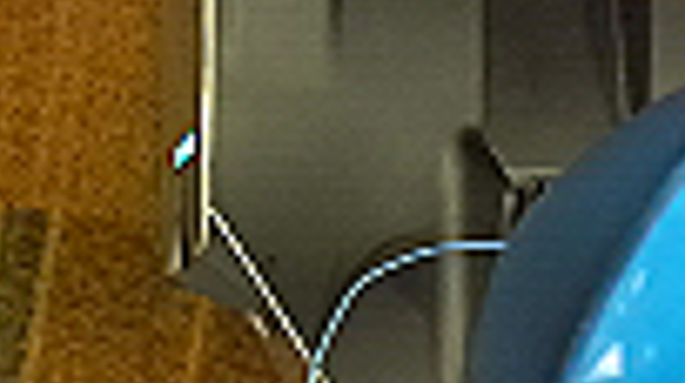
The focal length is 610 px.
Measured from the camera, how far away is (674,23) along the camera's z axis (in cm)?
57.8

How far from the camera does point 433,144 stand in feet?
1.622

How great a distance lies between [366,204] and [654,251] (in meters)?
0.323

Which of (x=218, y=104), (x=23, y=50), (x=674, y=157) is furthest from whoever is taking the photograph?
(x=23, y=50)

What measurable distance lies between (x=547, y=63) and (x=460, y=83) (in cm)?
12.3

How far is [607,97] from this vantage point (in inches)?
23.27

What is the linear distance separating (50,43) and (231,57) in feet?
1.085

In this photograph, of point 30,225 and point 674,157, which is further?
point 30,225

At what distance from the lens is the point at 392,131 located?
1.593 ft

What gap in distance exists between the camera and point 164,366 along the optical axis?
2.512 ft

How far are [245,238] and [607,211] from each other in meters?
0.368

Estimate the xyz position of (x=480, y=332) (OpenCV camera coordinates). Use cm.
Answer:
(3.2, 3.3, 14.0)

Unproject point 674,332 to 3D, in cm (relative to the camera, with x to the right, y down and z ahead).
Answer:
(9.4, 4.0, 16.8)

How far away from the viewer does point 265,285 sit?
1.507 ft

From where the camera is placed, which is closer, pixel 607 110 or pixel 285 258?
pixel 285 258

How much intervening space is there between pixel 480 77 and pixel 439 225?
129 millimetres

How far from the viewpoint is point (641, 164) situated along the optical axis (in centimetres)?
10.9

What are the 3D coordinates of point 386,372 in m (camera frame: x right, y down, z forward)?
(0.035, 0.144, 0.483)

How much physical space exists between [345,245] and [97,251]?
0.377 meters

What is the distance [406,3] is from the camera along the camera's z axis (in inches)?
19.20

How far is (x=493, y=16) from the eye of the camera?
0.553m

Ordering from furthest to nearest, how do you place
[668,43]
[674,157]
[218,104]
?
[668,43] > [218,104] > [674,157]

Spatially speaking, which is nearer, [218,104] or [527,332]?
[527,332]
